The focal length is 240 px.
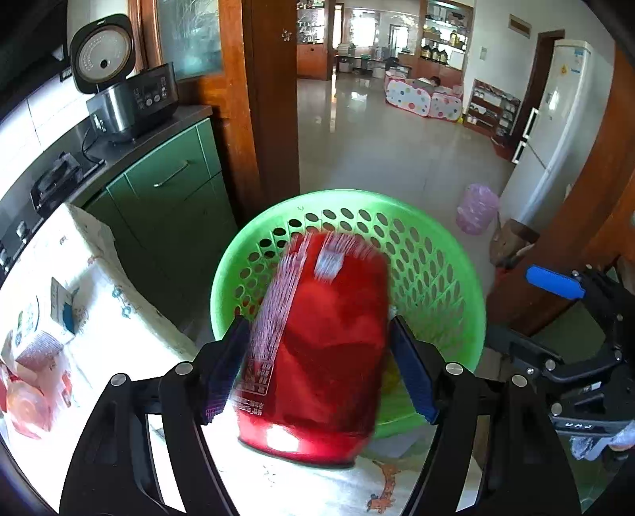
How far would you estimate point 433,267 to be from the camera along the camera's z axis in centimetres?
28.0

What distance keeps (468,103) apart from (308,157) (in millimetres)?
2812

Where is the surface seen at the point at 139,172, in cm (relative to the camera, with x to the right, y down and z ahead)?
(-47.2, -21.9, 48.5)

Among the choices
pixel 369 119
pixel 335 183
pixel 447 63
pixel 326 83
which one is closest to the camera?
pixel 335 183

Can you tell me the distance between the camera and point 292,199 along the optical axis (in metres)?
0.283

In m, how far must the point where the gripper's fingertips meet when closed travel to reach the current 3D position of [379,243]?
0.224

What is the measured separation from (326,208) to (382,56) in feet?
17.923

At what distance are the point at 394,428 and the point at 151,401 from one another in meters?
0.155

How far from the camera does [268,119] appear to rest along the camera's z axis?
2.335 ft

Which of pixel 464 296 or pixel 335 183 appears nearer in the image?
pixel 464 296

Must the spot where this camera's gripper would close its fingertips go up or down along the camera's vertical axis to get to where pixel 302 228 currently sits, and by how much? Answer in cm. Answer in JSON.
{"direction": "up", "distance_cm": 7.0}

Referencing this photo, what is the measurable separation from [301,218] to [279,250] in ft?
0.158

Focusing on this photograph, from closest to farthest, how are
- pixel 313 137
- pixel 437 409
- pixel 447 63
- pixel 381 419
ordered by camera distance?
pixel 437 409, pixel 381 419, pixel 313 137, pixel 447 63

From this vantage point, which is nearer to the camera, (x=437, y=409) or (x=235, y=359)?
(x=437, y=409)

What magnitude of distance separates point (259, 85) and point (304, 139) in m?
1.562

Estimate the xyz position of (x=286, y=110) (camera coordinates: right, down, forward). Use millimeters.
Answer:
(-121, -531, 772)

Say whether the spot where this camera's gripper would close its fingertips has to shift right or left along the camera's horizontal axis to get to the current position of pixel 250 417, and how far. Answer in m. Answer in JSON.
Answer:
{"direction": "left", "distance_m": 0.025}

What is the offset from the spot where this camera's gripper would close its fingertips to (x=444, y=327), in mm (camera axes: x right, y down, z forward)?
(144, 47, 117)

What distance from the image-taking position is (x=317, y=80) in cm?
388.9

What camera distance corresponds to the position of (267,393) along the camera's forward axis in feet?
0.251

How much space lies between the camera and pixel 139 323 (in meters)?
0.165

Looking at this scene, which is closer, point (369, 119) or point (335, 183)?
point (335, 183)

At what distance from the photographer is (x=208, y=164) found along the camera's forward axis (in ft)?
2.321

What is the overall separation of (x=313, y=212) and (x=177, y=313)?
0.820 m

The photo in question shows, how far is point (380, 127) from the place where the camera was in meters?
2.312

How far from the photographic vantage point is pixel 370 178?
1.656m

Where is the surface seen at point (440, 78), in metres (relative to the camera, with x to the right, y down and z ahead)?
(1.995, -2.931, 2.868)
